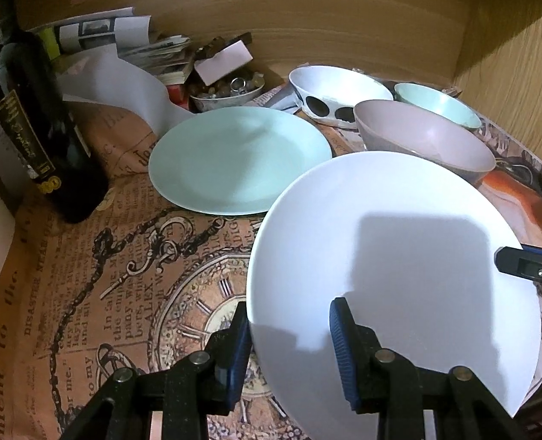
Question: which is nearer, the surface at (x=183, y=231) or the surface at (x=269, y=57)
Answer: the surface at (x=183, y=231)

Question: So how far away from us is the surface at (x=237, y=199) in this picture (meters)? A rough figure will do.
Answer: 0.23 metres

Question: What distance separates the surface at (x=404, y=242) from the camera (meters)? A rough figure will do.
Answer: 0.15 metres

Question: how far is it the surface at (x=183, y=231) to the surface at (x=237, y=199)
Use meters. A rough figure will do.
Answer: 0.05 metres

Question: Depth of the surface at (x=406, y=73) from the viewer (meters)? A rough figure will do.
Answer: 0.40 metres

